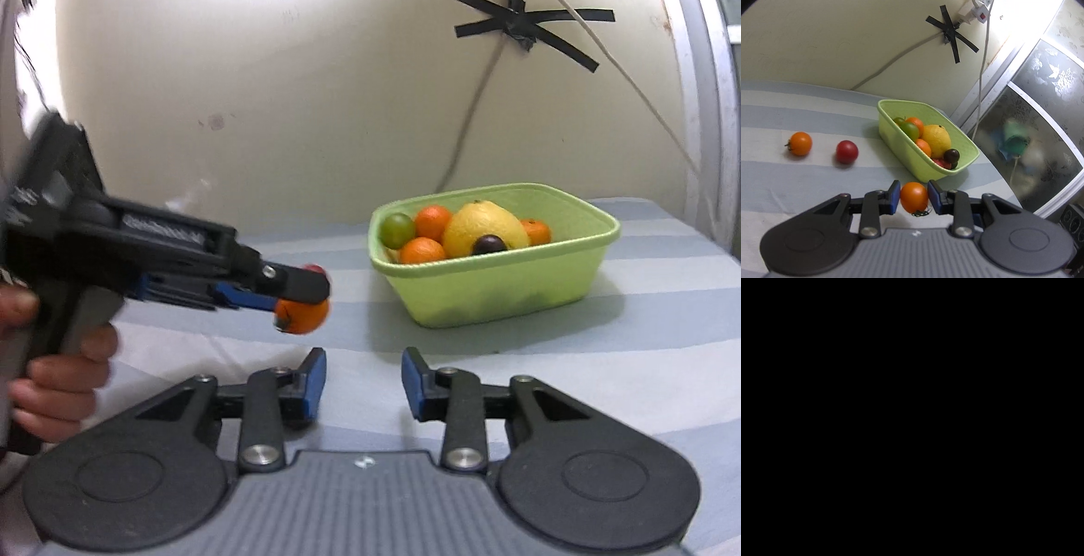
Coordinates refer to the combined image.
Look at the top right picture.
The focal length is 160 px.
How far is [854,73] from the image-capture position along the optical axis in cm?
33.8

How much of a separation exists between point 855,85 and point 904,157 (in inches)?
10.16

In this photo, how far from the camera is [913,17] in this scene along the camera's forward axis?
0.286 meters

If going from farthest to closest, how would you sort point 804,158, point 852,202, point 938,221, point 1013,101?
1. point 1013,101
2. point 938,221
3. point 804,158
4. point 852,202

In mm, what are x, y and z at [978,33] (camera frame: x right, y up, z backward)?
(198, 367, -386)

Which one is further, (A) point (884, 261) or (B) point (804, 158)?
(B) point (804, 158)

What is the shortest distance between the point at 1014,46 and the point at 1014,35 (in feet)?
0.185

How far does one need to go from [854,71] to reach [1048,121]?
0.613 metres

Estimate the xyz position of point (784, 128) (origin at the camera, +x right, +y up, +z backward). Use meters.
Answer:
(-0.186, 0.026, -0.166)

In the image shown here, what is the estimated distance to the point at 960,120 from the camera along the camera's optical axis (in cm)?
63.9

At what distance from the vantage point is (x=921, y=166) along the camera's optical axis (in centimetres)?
21.2

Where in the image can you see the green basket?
(971, 157)

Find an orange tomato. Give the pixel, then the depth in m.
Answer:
(914, 200), 0.138 m

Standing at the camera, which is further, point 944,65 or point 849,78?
point 944,65

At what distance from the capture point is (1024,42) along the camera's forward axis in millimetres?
414

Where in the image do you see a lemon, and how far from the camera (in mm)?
(937, 140), 253 mm

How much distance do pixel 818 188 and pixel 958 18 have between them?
1.615 feet

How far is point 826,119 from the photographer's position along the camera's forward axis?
23.1 cm

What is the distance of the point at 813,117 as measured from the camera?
216mm

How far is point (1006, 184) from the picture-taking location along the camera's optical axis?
39.6 cm

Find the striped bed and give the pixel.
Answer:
[773,171]
